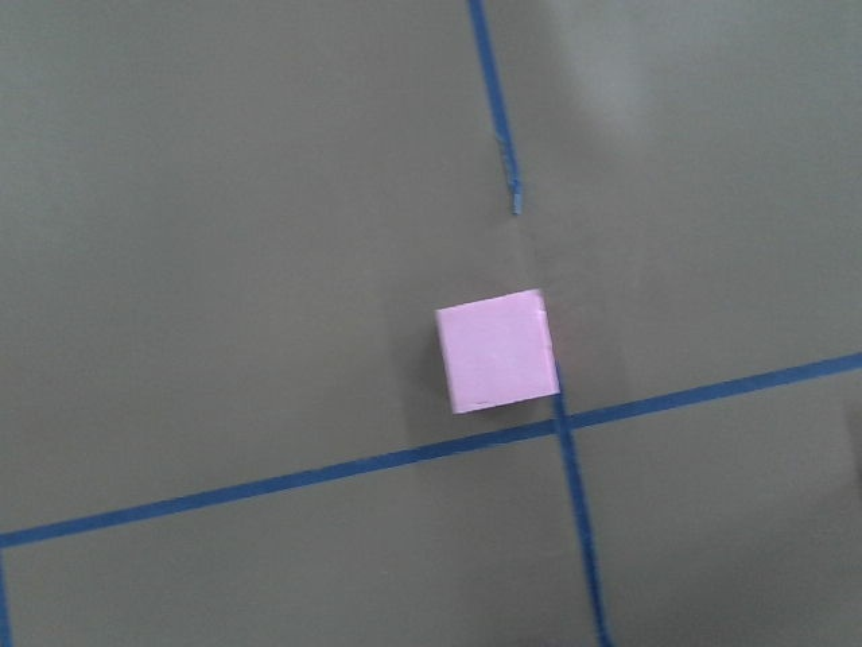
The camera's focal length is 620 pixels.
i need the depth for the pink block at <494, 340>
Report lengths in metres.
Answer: Looks like 0.364 m.
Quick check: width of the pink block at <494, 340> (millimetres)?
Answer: Best guess: 63 mm.
